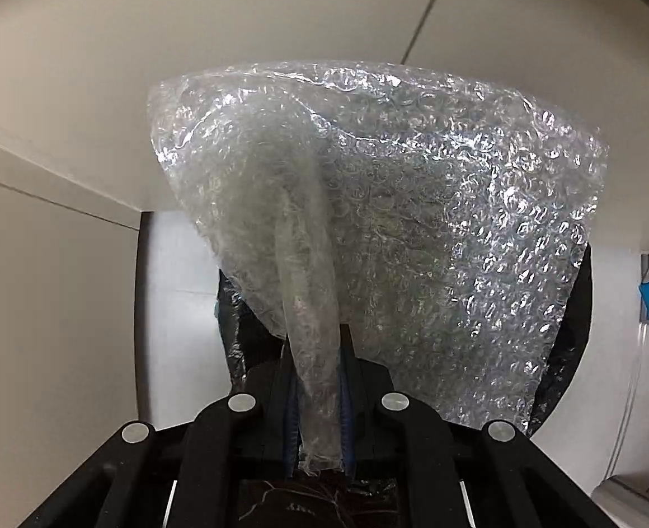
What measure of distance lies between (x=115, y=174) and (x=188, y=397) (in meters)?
0.639

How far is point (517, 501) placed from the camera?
0.045 meters

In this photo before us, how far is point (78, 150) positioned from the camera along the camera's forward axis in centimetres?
27.1

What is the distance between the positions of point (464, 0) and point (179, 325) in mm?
856

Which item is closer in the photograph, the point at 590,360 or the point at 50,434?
the point at 50,434

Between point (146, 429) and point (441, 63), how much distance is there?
0.203 metres

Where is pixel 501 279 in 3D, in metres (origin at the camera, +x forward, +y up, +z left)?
(0.128, -0.007, -0.073)

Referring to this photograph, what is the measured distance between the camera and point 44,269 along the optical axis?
377mm

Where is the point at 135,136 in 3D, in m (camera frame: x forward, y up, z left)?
(0.255, 0.111, 0.165)

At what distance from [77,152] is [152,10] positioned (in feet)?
0.788

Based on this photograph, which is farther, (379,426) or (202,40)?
(202,40)

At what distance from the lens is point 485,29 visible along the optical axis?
124 millimetres

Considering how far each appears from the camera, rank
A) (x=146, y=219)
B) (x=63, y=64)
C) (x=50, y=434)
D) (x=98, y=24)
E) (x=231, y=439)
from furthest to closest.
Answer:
(x=146, y=219) → (x=50, y=434) → (x=63, y=64) → (x=98, y=24) → (x=231, y=439)

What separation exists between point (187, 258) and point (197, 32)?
0.738 metres

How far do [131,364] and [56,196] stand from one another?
42.7 centimetres

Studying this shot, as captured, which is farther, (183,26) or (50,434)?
(50,434)

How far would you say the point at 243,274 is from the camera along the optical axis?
131 millimetres

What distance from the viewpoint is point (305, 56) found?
0.160 m

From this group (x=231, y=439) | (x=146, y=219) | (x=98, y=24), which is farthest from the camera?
(x=146, y=219)

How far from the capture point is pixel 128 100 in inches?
7.45

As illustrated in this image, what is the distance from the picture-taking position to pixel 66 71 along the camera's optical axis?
0.451 ft

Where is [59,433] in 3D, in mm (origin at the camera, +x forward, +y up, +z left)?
(366, -265, 407)

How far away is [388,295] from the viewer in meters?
0.131
